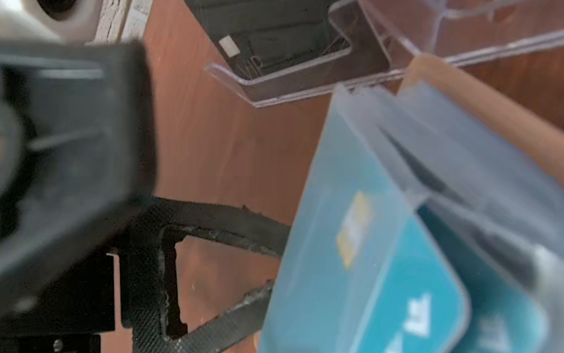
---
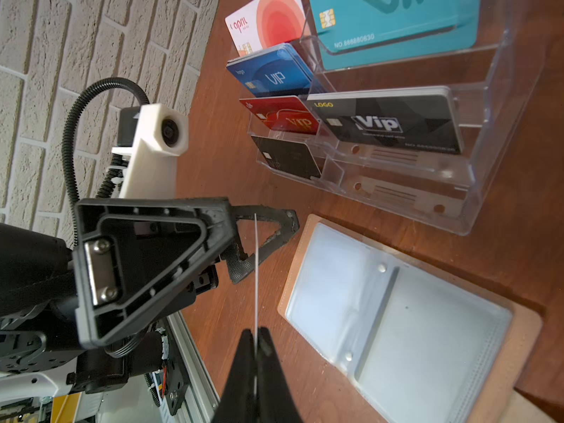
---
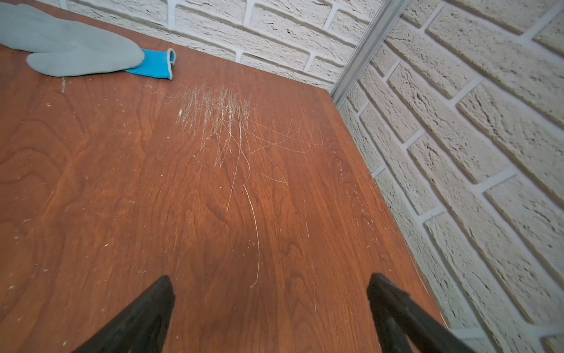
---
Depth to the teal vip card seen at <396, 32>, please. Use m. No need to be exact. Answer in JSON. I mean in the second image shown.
{"result_m": 0.13}
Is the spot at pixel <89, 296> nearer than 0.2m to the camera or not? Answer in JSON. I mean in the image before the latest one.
{"result": true}
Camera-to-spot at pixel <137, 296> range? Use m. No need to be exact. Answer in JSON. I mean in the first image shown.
{"result_m": 0.14}
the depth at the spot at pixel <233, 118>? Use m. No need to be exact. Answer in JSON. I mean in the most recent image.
{"result_m": 0.34}
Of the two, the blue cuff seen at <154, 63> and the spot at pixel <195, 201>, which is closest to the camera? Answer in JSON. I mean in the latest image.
{"result": "spot at pixel <195, 201>"}
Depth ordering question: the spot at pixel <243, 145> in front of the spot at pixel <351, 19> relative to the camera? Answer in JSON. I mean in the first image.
{"result": false}
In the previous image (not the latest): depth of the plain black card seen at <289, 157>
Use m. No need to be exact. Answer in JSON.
{"result_m": 0.24}
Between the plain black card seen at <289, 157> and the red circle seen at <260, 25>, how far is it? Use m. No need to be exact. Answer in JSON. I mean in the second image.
{"result_m": 0.11}
